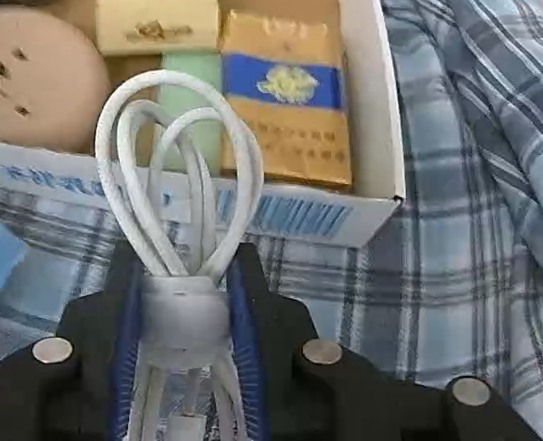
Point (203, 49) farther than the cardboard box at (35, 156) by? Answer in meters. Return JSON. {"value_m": 0.065}
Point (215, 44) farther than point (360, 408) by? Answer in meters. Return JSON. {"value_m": 0.147}
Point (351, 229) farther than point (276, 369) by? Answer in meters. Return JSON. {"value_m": 0.107}
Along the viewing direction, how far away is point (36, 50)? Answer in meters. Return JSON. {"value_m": 0.193}
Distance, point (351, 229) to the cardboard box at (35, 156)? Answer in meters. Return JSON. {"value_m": 0.119}
